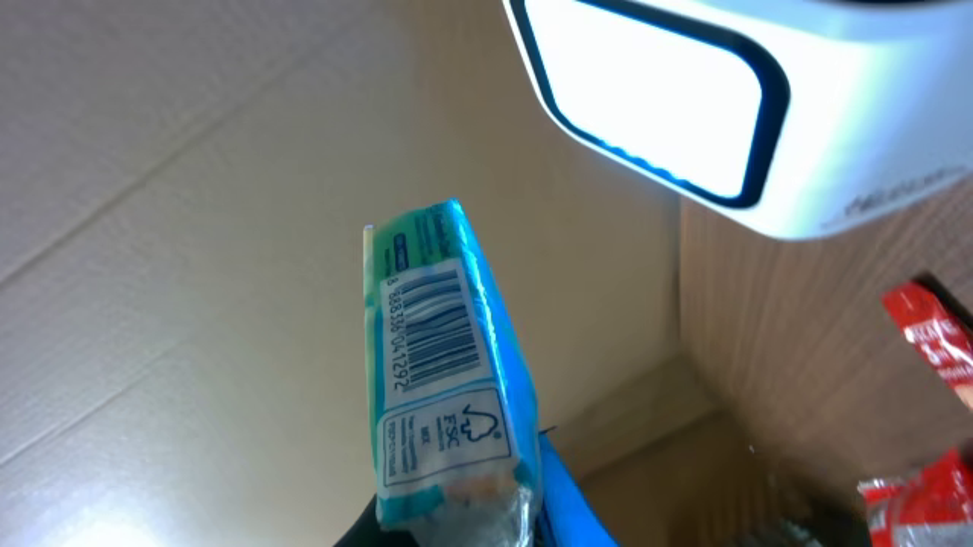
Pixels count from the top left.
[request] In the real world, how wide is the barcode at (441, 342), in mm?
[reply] ~11 mm
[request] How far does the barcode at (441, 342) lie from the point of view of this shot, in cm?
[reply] ~7.9 cm
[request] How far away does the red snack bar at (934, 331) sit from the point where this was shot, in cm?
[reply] ~20.0 cm
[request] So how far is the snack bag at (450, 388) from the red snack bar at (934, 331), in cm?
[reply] ~22.9 cm
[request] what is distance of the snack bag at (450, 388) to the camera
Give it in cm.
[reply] ~7.3 cm
